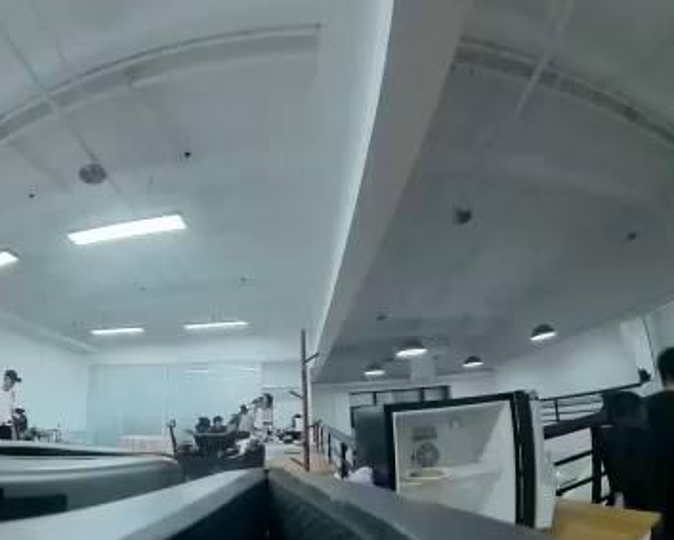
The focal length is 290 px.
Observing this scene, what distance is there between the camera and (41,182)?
207.3 cm

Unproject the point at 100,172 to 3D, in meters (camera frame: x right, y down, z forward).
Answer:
(-1.570, -0.764, 1.583)

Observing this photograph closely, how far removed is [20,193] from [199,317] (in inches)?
140.48

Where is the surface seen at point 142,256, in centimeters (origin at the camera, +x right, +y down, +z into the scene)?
(-270.3, -29.2, 351.8)

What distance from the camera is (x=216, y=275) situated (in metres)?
4.301

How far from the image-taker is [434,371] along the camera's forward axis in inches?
241.17

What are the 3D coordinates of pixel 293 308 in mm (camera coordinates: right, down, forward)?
(-824, 716, 5430)

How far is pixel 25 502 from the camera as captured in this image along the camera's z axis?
0.107 ft

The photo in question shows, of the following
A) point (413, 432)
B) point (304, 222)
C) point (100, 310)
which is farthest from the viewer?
point (100, 310)

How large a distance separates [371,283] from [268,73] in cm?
342.5

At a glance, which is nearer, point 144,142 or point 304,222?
point 144,142

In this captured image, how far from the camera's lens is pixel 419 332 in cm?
614.2

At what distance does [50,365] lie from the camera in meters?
3.754

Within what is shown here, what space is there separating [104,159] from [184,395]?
4368mm

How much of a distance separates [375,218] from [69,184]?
3088mm

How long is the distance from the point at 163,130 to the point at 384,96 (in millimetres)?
2143

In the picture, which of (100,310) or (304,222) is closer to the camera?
(304,222)

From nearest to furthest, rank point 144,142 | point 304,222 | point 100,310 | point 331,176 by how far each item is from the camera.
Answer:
point 144,142, point 331,176, point 304,222, point 100,310

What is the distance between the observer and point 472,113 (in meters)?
2.450

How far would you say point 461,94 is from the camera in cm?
228.9

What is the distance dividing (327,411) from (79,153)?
5.883 metres

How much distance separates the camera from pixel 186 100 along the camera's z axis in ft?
6.539

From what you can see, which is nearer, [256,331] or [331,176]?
[331,176]
